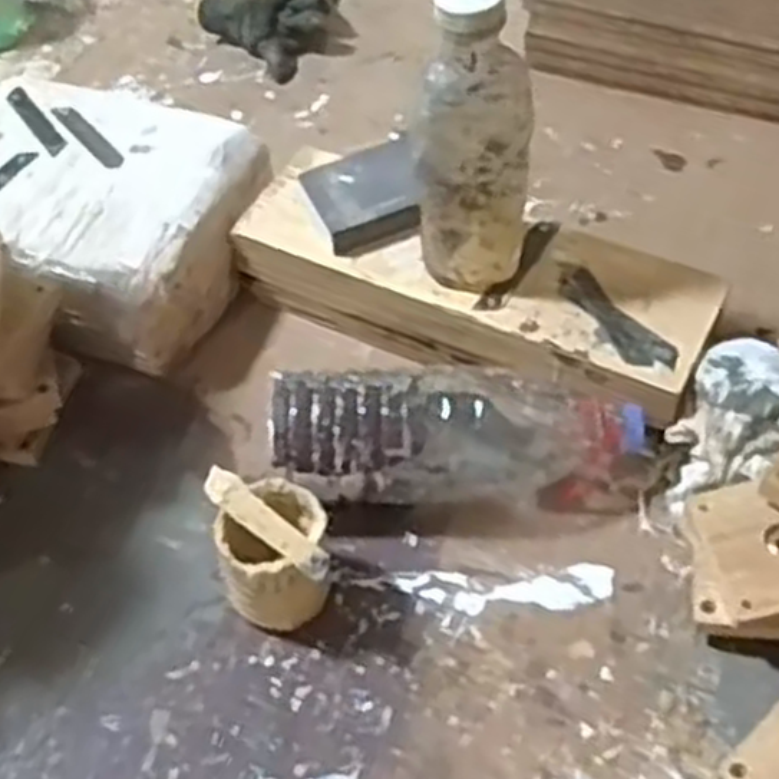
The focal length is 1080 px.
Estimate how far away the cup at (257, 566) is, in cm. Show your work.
Endpoints: (270, 477), (270, 633)
Actual size: about 9.5 cm
Size in pixels = 633 - 477 = 156 px
Distance from the camera = focal length * actual size / size in pixels = 1080 * 9.5 / 156 = 65.8 cm
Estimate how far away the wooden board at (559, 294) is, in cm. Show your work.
Endpoints: (240, 219), (703, 357)
Actual size: about 35.3 cm
Size in pixels = sqrt((703 - 240)^2 + (357 - 219)^2) = 483 px
Distance from the camera = focal length * actual size / size in pixels = 1080 * 35.3 / 483 = 78.9 cm
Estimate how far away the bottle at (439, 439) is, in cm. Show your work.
Endpoints: (270, 442), (654, 437)
Actual size: about 24.9 cm
Size in pixels = sqrt((654 - 270)^2 + (442 - 437)^2) = 384 px
Distance from the camera = focal length * actual size / size in pixels = 1080 * 24.9 / 384 = 70.0 cm
